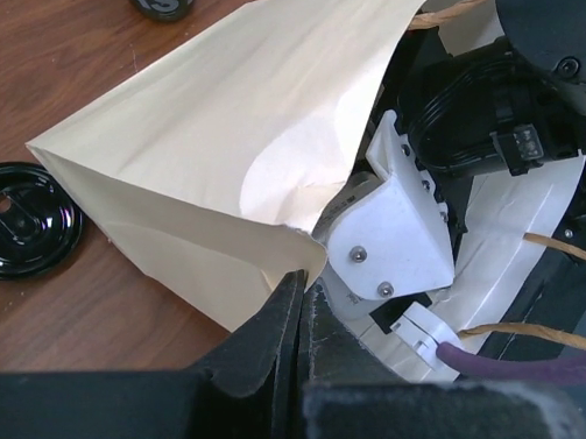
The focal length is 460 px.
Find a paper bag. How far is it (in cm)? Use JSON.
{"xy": [207, 165], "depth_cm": 15.9}
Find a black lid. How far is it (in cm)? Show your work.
Pixel: (15, 224)
Edges: (16, 163), (16, 278)
Apparent span = 278 − 163 = 115 px
Real span ≈ 8.6 cm
Distance = focal length × real span ÷ apparent span = 460 × 8.6 ÷ 115 = 34.4 cm
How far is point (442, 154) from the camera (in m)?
0.199
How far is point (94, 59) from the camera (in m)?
0.405
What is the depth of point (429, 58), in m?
0.209
